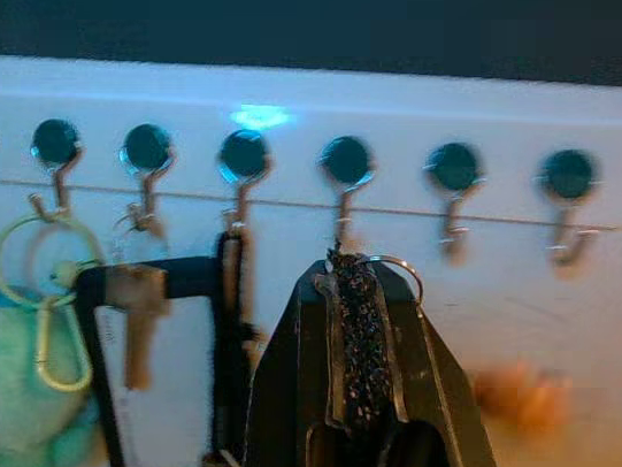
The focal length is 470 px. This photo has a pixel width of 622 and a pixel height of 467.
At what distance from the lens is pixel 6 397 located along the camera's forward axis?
17.4cm

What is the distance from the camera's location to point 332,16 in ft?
0.590

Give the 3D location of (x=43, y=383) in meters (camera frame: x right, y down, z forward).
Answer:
(-0.106, 0.059, 0.179)

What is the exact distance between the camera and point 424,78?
0.178 metres

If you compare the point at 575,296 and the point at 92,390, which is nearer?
the point at 575,296

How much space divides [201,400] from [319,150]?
115 millimetres

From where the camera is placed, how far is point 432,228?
182 millimetres

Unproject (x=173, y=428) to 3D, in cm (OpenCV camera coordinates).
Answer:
(-5.9, 8.3, 19.6)

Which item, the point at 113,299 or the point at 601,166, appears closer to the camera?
the point at 601,166

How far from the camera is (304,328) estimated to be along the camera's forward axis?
81 millimetres

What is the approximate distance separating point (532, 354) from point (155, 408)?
15.5 centimetres

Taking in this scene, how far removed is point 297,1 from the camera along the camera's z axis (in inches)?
7.10

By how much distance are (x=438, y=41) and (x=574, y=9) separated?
0.050 meters

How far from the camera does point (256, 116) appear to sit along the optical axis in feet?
0.604

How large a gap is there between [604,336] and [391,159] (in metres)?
0.103

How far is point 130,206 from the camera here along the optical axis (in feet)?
0.627
